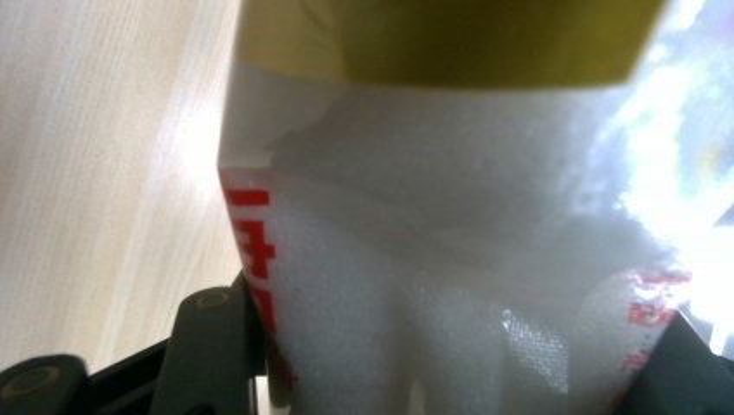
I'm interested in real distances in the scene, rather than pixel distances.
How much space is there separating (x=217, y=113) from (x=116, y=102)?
0.226 ft

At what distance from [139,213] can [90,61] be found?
0.072 meters

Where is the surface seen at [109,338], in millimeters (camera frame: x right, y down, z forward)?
(-126, 64, 183)

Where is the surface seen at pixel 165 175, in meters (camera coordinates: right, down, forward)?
(-0.104, -0.017, 0.195)

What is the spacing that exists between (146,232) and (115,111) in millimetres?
63

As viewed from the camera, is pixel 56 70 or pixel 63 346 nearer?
pixel 56 70

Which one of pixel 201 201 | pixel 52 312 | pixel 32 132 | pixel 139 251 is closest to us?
pixel 32 132

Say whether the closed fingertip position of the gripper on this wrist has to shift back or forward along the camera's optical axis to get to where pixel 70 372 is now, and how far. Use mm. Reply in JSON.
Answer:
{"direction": "back", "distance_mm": 56}

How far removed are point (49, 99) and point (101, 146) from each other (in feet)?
0.088

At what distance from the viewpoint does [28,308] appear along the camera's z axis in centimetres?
14.2

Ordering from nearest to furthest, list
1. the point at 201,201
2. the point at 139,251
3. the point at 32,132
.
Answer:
the point at 32,132
the point at 139,251
the point at 201,201

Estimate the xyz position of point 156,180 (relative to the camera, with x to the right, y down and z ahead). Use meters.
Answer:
(-0.107, -0.014, 0.190)

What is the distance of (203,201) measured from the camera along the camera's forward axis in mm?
230

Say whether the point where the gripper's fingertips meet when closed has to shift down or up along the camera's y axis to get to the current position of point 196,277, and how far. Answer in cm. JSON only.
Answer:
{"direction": "down", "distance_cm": 3.9}

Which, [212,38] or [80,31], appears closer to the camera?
[80,31]

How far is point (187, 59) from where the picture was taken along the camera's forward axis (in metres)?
0.192

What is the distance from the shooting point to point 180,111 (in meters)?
0.195

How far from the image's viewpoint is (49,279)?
0.483ft

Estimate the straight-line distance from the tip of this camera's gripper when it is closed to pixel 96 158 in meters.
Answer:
0.131

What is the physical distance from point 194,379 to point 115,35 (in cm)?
15.5

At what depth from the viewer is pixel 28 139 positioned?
0.423ft

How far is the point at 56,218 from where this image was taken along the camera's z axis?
144 mm

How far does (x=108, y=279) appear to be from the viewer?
17.4cm

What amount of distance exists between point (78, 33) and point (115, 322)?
0.428ft

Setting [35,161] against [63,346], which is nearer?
[35,161]

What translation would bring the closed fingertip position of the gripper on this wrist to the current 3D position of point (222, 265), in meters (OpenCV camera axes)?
(-0.111, 0.035, 0.155)

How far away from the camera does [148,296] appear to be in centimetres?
20.2
